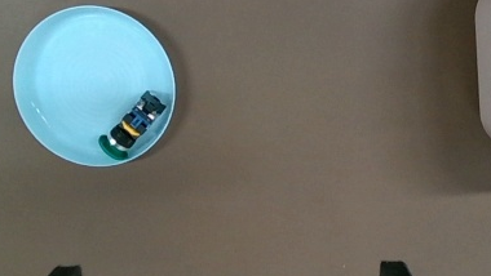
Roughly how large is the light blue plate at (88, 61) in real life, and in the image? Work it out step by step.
Physical size ≈ 18.5 cm
Edges: (13, 86), (175, 86)
Size in the image = 175 - 13 = 162 px
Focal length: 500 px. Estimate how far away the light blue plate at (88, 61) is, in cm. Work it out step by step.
Depth = focal length × physical size / size in the image = 500 × 18.5 / 162 = 57.1 cm
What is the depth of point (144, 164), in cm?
59.3
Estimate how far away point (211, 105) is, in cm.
57.7
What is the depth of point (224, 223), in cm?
60.3
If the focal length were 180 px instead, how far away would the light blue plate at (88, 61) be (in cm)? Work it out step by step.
Depth = focal length × physical size / size in the image = 180 × 18.5 / 162 = 20.6 cm
